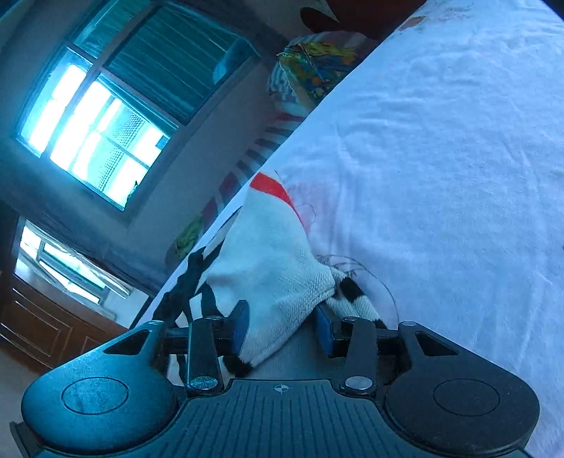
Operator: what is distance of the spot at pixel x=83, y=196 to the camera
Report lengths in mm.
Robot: 1544 mm
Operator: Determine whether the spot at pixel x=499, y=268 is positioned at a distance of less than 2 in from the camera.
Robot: no
